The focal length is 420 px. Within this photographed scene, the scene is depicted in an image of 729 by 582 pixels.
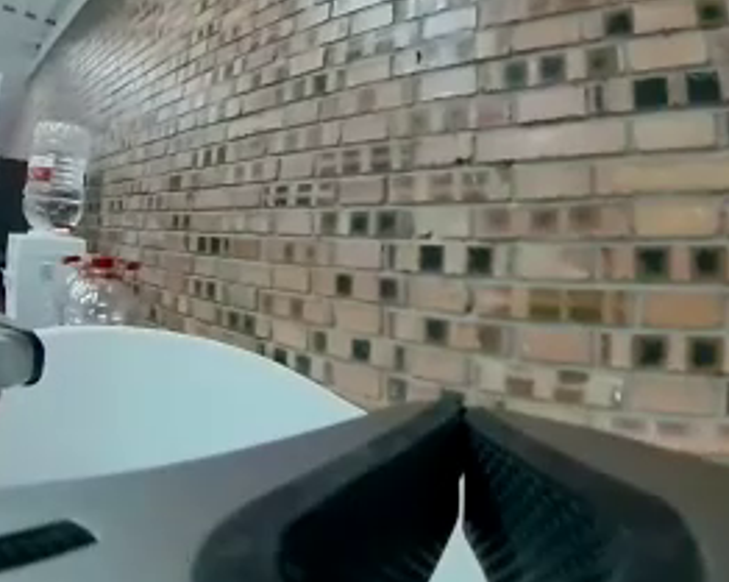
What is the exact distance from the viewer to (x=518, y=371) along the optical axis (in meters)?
0.604

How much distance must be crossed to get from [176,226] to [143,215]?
28.3cm

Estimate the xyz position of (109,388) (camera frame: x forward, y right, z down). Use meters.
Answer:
(0.847, -0.521, 0.212)

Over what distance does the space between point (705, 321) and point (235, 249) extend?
977 mm

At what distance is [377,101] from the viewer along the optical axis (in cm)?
73.4

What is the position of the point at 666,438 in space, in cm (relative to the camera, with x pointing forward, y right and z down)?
(47.4, 38.7, 21.9)

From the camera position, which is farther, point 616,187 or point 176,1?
point 176,1

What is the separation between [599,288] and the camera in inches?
20.24

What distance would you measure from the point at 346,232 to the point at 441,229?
0.685 feet

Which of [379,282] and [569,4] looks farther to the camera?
[379,282]

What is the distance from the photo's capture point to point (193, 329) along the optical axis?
3.955 feet

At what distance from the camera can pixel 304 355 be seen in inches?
35.57

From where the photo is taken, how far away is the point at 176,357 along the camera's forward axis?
0.918m

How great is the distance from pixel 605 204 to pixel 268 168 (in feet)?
2.394

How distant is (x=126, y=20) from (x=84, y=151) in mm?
693

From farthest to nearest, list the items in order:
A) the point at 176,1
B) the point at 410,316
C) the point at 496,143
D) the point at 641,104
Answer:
the point at 176,1, the point at 410,316, the point at 496,143, the point at 641,104

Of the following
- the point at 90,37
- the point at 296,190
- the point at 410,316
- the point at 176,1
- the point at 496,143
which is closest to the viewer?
the point at 496,143

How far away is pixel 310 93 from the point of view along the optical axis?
850mm

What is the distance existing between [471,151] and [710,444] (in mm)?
550

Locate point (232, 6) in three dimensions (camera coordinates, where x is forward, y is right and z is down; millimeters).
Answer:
(1068, -429, -806)

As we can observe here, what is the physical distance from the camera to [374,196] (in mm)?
752

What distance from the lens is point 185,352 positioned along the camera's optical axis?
92.8 cm

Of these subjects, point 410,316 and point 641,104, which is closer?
point 641,104
